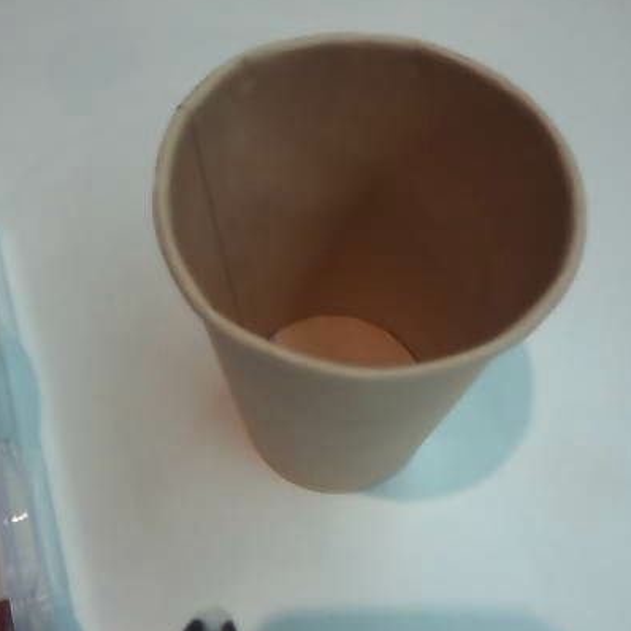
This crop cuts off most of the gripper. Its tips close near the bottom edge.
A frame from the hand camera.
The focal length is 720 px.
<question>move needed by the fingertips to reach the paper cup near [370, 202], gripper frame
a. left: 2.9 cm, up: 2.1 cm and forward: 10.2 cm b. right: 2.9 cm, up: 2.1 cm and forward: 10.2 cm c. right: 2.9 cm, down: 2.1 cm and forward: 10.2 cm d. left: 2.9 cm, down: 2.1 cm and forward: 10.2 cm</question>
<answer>b.</answer>
